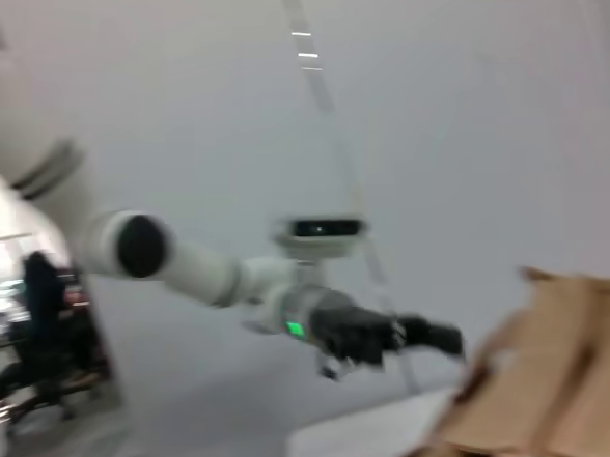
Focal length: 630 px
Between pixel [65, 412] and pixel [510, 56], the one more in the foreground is pixel [510, 56].
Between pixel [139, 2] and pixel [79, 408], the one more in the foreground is pixel [139, 2].
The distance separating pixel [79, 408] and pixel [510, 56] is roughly 414.0 centimeters.
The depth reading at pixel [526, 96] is 89.4 centimeters.
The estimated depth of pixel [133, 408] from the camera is 89.7 centimeters.
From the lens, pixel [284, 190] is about 88.4 centimeters away.
